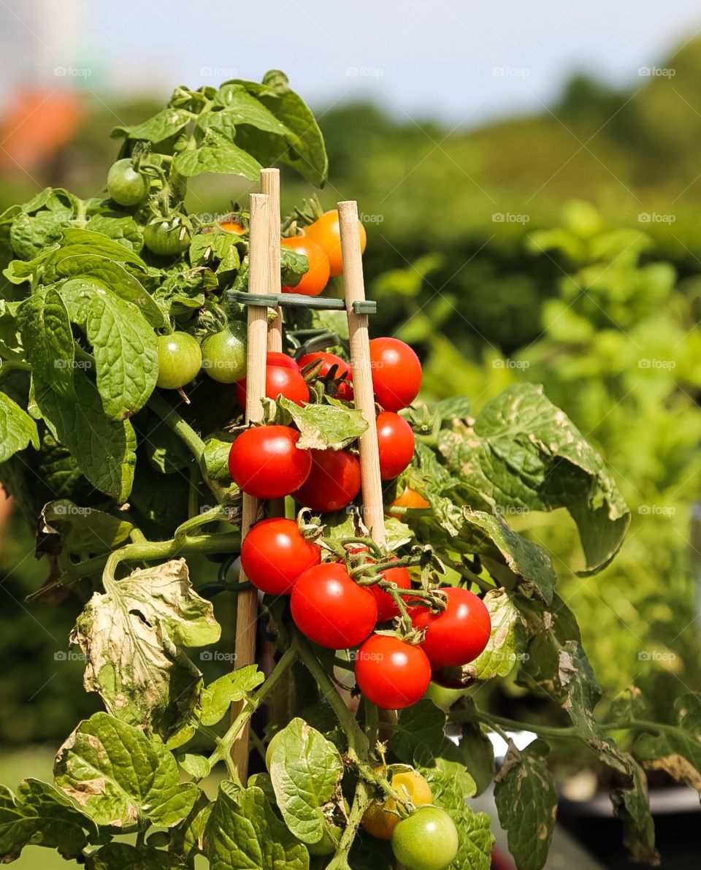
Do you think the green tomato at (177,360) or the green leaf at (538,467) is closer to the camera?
the green tomato
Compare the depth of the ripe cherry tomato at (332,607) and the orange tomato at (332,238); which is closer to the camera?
the ripe cherry tomato
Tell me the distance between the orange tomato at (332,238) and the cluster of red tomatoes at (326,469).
about 10.5 cm
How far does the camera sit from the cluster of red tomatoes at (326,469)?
about 49.5 cm
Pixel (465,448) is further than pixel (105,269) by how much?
about 10.3 cm
